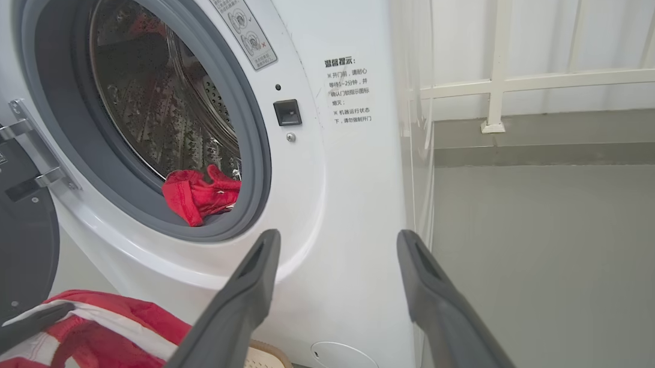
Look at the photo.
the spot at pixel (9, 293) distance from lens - 36.7 centimeters
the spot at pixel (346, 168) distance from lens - 24.0 centimeters
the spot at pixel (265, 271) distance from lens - 8.1 centimeters
